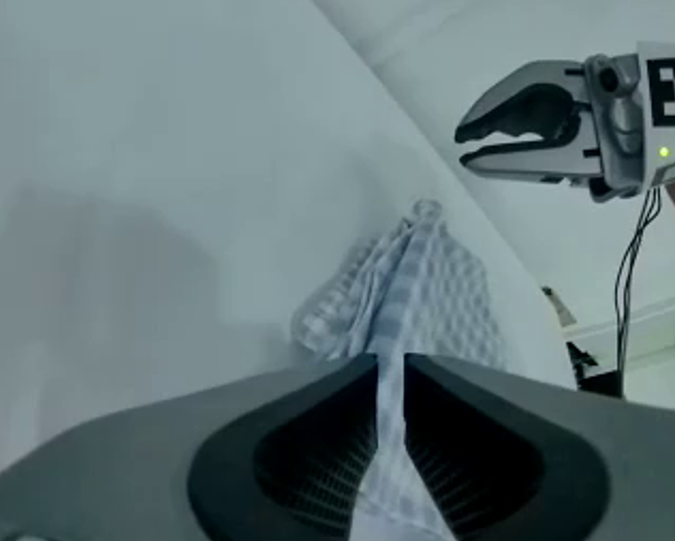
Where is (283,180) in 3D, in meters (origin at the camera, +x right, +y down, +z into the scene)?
(-0.041, -0.064, 0.232)

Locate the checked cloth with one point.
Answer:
[428,287]

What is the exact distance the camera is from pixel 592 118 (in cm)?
16.7

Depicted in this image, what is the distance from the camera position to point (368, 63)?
1.393 ft

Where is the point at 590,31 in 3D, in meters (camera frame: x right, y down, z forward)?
(0.373, -0.349, 0.302)

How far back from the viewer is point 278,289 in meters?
0.205

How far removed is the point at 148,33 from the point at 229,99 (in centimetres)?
7.2

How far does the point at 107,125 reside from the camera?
14.6cm

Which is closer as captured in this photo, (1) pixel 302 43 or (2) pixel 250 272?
(2) pixel 250 272

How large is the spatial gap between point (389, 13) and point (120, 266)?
1.454 feet

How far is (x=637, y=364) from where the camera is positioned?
3328 mm

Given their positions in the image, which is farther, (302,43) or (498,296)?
(498,296)

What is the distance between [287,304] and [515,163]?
0.598 ft

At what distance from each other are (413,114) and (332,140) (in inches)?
11.25

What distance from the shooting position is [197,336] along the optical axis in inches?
6.37

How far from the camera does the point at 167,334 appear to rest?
15.2 centimetres

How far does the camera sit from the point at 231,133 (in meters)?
0.207

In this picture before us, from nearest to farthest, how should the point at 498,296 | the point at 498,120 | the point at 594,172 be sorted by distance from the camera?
the point at 594,172 < the point at 498,120 < the point at 498,296
